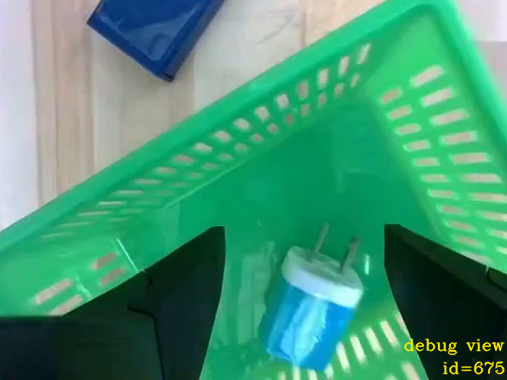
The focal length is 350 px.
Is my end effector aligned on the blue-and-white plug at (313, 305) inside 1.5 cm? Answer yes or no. no
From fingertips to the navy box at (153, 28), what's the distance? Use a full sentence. The separation between the fingertips and the navy box at (153, 28) measures 10.5 cm.
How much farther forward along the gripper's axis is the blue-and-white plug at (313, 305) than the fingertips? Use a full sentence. Counting only the direction the gripper points, the blue-and-white plug at (313, 305) is ahead of the jaw tips by 1.4 cm.
